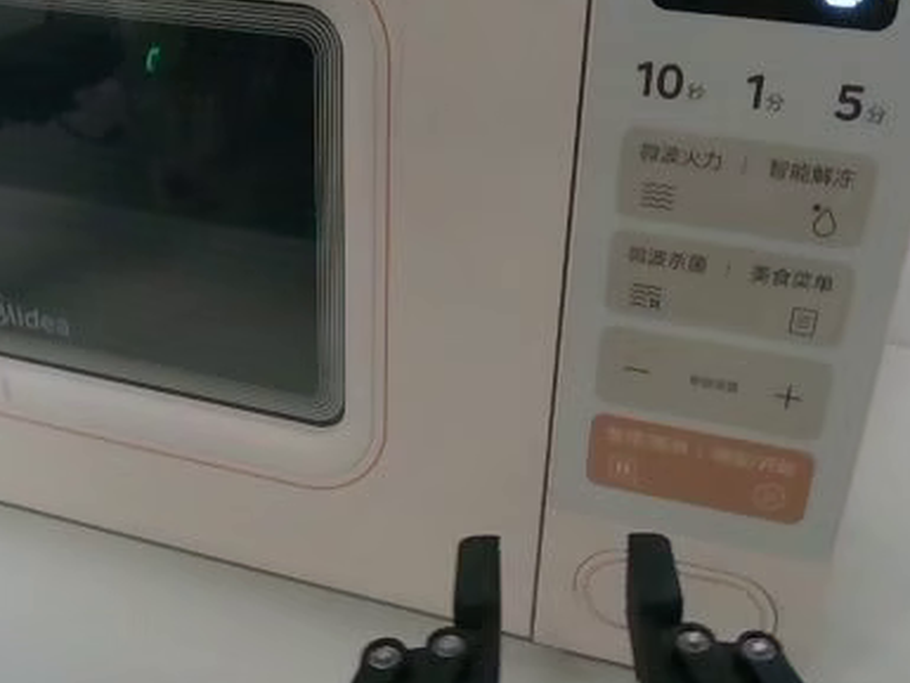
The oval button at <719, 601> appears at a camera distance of 26 cm.
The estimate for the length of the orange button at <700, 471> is 6 cm.
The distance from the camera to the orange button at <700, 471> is 25 cm.
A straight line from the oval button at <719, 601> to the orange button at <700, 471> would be 4 cm long.
